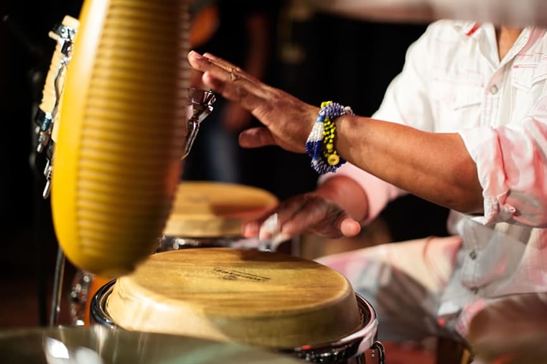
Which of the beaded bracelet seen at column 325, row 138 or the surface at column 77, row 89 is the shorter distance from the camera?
surface at column 77, row 89
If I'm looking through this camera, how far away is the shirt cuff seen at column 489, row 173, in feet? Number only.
3.9
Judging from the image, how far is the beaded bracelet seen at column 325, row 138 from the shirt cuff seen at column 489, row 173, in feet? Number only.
0.6
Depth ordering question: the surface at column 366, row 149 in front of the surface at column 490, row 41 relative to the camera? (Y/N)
Y
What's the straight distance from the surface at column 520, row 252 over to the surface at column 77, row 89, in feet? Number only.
2.3
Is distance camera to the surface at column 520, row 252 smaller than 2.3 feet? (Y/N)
N
